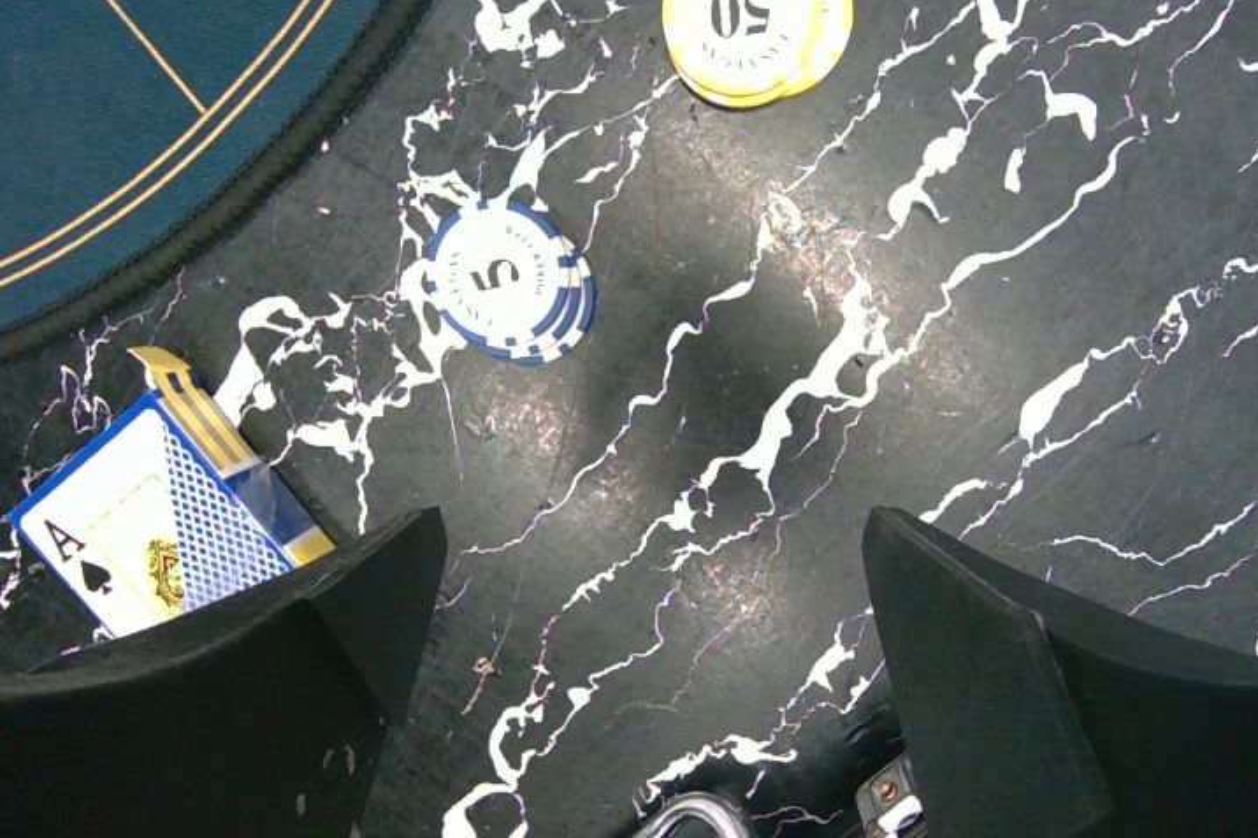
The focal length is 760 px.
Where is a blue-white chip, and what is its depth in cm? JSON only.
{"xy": [498, 250], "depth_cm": 20.8}
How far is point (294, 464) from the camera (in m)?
0.236
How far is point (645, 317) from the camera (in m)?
0.218
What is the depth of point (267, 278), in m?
0.224
